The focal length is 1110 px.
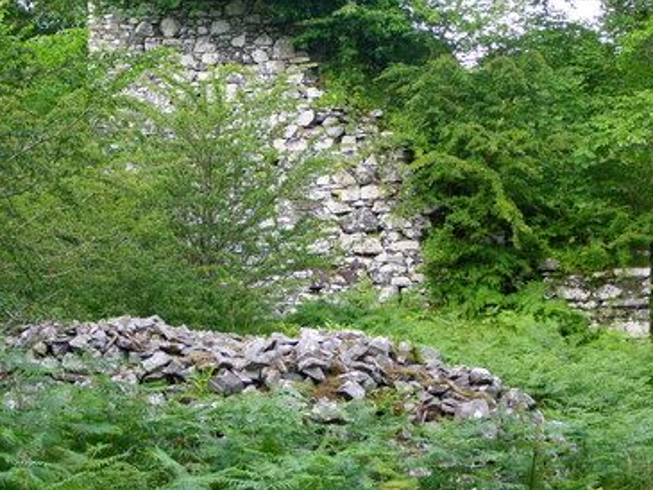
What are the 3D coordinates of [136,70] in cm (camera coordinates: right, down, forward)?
(-277, -254, 1610)

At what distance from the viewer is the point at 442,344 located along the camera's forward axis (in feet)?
40.3

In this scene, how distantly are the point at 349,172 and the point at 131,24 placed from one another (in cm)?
417

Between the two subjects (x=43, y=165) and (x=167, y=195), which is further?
(x=167, y=195)

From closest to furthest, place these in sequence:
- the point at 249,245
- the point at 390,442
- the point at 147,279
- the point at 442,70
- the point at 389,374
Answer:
the point at 390,442 < the point at 389,374 < the point at 147,279 < the point at 249,245 < the point at 442,70

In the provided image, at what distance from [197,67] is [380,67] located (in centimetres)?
290

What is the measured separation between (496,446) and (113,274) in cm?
468

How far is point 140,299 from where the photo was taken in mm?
10626

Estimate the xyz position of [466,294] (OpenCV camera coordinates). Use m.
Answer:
(2.02, 0.71, 16.30)

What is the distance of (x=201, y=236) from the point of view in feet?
40.5

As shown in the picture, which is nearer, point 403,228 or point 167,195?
point 167,195

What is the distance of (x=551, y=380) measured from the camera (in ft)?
31.2

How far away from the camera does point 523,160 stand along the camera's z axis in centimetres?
1574

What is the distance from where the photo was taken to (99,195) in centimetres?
1120

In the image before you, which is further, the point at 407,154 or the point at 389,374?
the point at 407,154

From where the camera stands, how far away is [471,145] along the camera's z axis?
15811 mm

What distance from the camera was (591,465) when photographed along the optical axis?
6.71 metres

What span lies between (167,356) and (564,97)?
10.7 meters

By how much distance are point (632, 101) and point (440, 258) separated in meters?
3.51

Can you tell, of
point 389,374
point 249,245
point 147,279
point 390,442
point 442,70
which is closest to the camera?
point 390,442

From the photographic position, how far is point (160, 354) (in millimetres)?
7917

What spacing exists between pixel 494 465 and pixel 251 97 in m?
9.06

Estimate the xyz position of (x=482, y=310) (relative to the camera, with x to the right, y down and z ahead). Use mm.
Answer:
(2226, 931, 16095)
